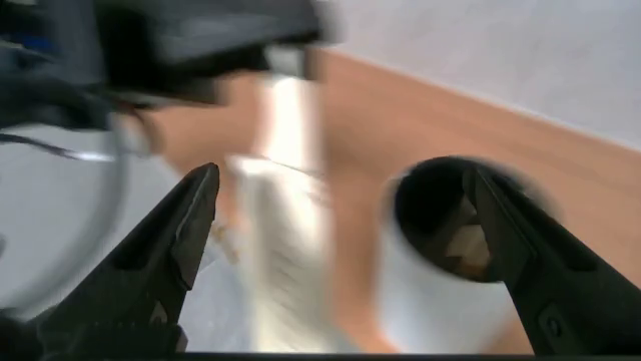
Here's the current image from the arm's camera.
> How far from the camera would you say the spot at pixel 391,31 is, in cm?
Its depth is about 78.3 cm.
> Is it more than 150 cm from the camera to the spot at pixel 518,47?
no
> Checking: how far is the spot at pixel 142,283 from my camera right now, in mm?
About 70 mm from the camera.
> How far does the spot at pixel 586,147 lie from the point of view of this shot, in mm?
Maybe 588 mm.
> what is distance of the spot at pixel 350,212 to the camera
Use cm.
That's 55.6 cm.
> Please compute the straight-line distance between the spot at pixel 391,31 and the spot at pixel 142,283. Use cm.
Roughly 83.7 cm in a straight line.
